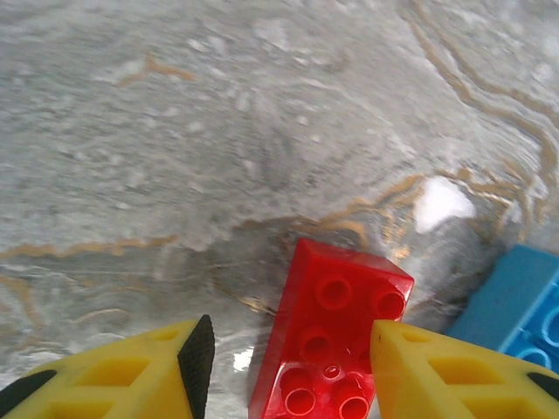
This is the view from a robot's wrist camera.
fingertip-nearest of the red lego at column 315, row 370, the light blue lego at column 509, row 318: the red lego
